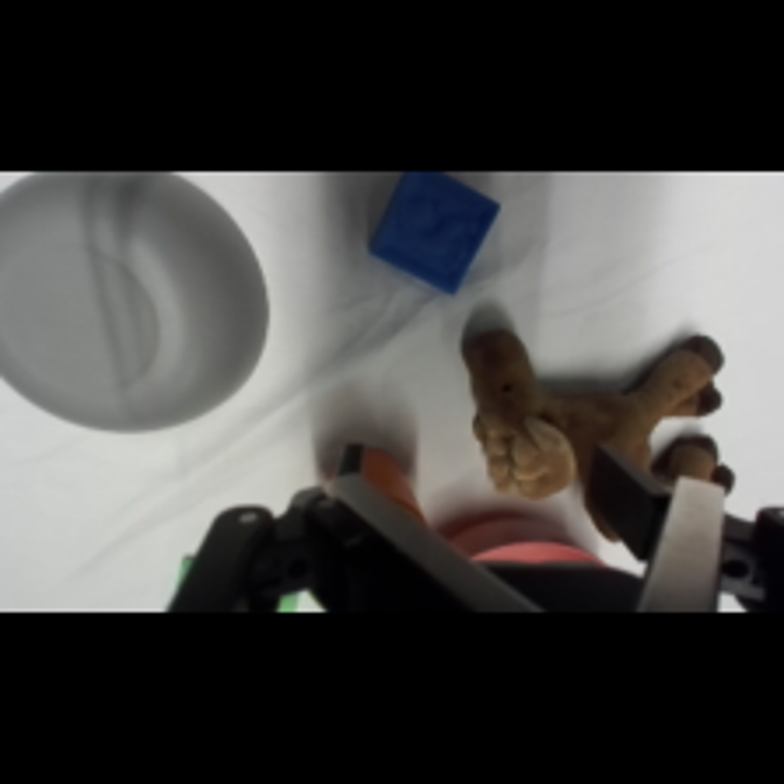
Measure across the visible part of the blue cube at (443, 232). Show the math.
Real span: about 5.7 cm
Opposite edges: (388, 204), (479, 250)
Span in pixels = sqrt((479 - 388)^2 + (250 - 204)^2) = 102 px
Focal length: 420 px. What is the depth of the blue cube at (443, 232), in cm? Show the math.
Depth = focal length * real span / span in pixels = 420 * 5.7 / 102 = 23.5 cm
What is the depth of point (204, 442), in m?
0.323
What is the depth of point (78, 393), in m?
0.245
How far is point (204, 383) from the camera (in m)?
0.266
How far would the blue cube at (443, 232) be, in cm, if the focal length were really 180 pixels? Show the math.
Depth = focal length * real span / span in pixels = 180 * 5.7 / 102 = 10.1 cm
